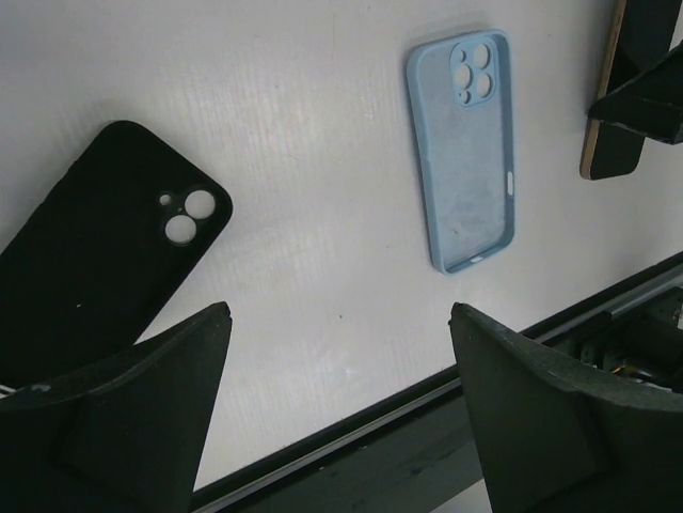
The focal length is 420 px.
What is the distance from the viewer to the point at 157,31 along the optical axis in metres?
0.20

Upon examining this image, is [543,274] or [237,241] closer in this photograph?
[237,241]

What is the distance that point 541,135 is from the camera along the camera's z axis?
340mm

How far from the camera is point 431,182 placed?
0.960ft

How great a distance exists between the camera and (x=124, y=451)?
7.8 centimetres

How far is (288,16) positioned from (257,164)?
0.08 meters

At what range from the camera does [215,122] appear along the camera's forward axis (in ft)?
0.74

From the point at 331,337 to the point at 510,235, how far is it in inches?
6.86

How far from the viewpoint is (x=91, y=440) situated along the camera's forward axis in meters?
0.07

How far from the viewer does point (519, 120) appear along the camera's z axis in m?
0.32

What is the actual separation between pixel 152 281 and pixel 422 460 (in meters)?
0.30

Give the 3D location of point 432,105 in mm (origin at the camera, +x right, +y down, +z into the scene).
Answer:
(60, -107, 283)

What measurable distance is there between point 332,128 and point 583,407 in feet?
0.73

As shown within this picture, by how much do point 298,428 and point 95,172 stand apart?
0.22 metres

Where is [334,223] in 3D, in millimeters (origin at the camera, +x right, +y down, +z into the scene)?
(-6, -26, 279)

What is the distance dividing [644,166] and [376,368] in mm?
344

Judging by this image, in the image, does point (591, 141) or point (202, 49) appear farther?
point (591, 141)

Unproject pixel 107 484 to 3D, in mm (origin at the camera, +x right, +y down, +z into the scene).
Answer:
(-42, 39, 73)

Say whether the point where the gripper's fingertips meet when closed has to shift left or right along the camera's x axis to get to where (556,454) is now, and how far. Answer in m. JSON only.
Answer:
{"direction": "right", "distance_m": 0.040}

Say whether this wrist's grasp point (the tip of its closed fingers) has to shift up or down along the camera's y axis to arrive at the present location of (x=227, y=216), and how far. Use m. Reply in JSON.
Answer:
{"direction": "up", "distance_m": 0.044}

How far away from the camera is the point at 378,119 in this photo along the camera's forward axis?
269 mm

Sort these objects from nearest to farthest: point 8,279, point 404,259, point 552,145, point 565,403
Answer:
point 565,403 → point 8,279 → point 404,259 → point 552,145

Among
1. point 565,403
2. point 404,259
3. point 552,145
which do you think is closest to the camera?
point 565,403

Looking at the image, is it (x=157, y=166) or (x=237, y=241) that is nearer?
(x=157, y=166)

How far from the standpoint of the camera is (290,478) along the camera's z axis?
332 mm

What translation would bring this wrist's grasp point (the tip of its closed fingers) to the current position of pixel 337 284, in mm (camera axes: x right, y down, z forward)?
(-3, -2, 145)

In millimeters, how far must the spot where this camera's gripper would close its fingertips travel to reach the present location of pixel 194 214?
126
